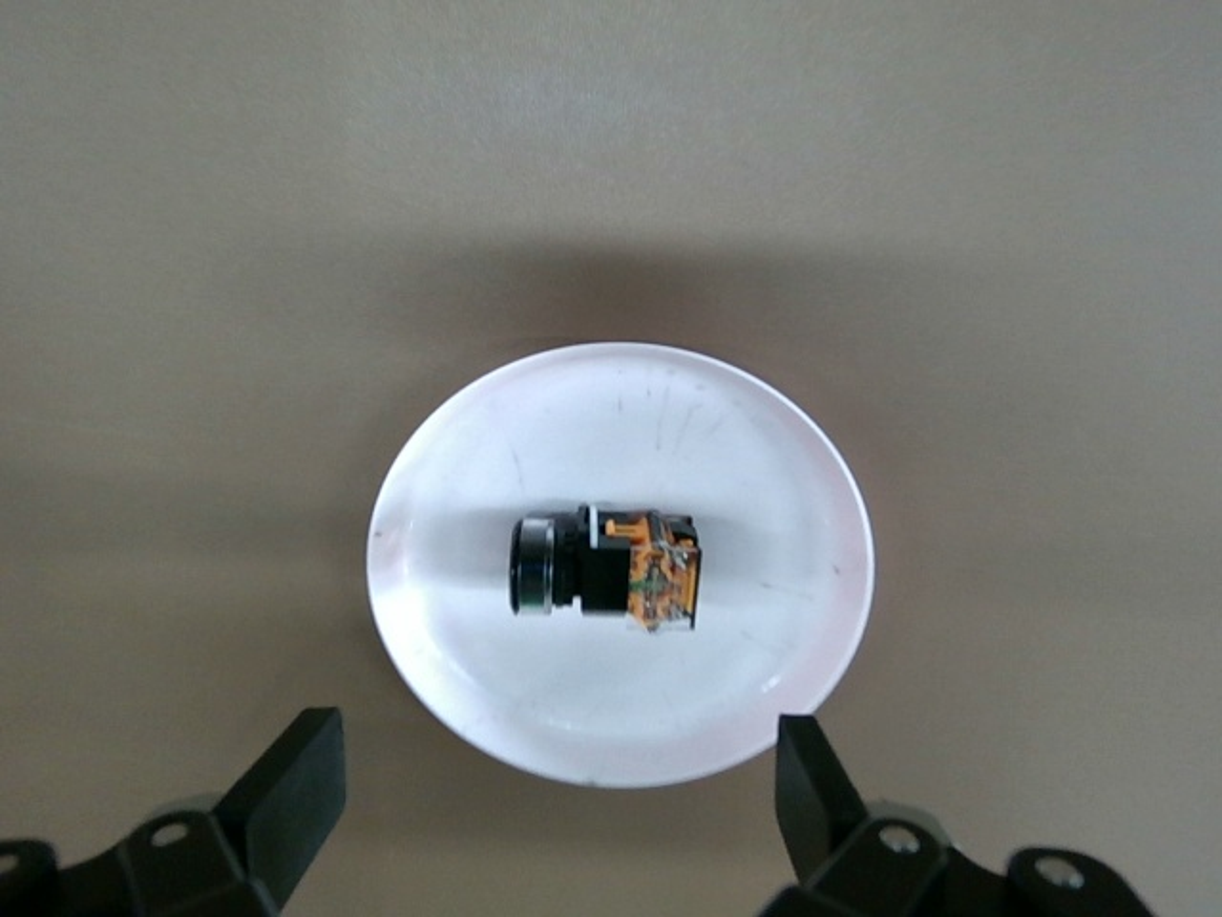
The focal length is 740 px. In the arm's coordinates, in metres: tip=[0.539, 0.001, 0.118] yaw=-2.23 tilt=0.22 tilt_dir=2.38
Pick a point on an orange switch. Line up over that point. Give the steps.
Orange switch: at (600, 566)
Spot straight below the gripper: (587, 541)
Offset right in the picture ≈ 0.004 m
Offset up in the picture ≈ -0.008 m
Picture right, in the arm's axes = (cos(yaw), sin(yaw)) = (cos(-2.23), sin(-2.23)) = (-0.612, -0.790)
Picture up, in the arm's axes = (-sin(yaw), cos(yaw)) = (0.790, -0.612)
Move = offset right * picture right + offset up * picture up = 0.004 * (-0.612, -0.790) + (-0.008) * (0.790, -0.612) = (-0.009, 0.002) m
Target = tip + move = (0.539, 0.001) + (-0.009, 0.002) = (0.530, 0.003) m
Distance to move = sqrt((-0.009)^2 + 0.002^2) = 0.009 m
Already lined up (within 0.02 m)? 0.009 < 0.02, so yes
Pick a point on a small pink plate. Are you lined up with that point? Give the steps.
Small pink plate: at (743, 459)
Spot straight below the gripper: (587, 541)
Offset right in the picture ≈ 0.056 m
Offset up in the picture ≈ 0.021 m
Picture right, in the arm's axes = (cos(yaw), sin(yaw)) = (cos(-2.23), sin(-2.23)) = (-0.612, -0.790)
Picture up, in the arm's axes = (-sin(yaw), cos(yaw)) = (0.790, -0.612)
Move = offset right * picture right + offset up * picture up = 0.056 * (-0.612, -0.790) + 0.021 * (0.790, -0.612) = (-0.018, -0.057) m
Target = tip + move = (0.539, 0.001) + (-0.018, -0.057) = (0.521, -0.056) m
Distance to move = sqrt((-0.018)^2 + (-0.057)^2) = 0.060 m
Lined up (within 0.02 m)? 0.060 >= 0.02, so no
